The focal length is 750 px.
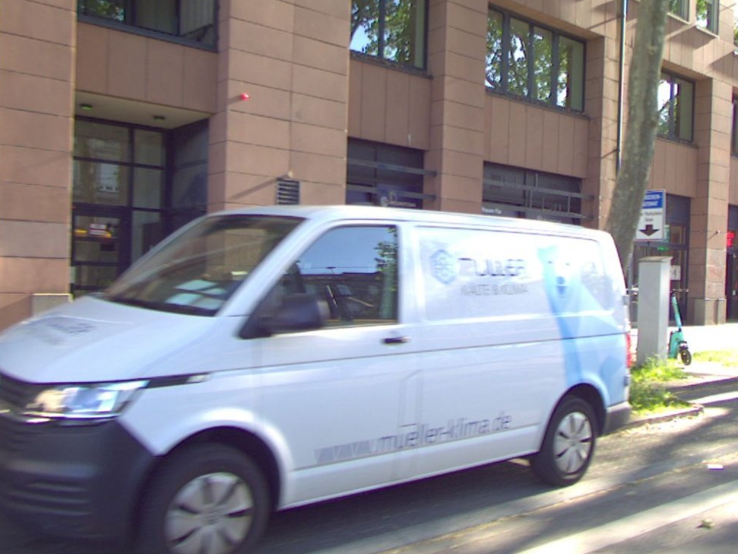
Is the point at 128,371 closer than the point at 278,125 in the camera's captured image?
Yes

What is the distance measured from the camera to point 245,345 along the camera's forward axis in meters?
3.87

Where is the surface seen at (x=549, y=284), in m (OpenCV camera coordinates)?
(1.32, 0.06, 5.49)

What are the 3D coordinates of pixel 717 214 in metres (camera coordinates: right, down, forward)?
(10.76, -1.85, 23.03)

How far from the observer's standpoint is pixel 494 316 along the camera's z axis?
16.6 feet

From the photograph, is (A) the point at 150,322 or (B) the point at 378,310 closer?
(A) the point at 150,322

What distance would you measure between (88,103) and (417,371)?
33.2 ft

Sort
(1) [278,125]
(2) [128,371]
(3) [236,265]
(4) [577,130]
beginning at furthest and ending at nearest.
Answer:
(4) [577,130] > (1) [278,125] > (3) [236,265] > (2) [128,371]

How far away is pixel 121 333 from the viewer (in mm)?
3679

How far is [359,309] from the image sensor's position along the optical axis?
4724mm

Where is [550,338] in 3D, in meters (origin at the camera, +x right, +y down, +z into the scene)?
(1.31, 0.42, 5.38)

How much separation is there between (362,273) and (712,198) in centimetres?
2087

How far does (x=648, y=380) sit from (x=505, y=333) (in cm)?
558

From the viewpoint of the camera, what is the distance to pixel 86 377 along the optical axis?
355 cm

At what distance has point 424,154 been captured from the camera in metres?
16.2

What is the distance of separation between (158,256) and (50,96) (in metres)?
7.50

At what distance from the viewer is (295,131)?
13.6 metres

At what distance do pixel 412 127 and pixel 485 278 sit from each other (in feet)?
36.5

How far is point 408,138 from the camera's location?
619 inches

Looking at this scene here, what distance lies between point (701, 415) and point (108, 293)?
656cm

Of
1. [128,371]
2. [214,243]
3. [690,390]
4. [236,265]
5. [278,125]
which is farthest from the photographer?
[278,125]

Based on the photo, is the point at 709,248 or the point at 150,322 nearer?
the point at 150,322

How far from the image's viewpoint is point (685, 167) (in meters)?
22.5
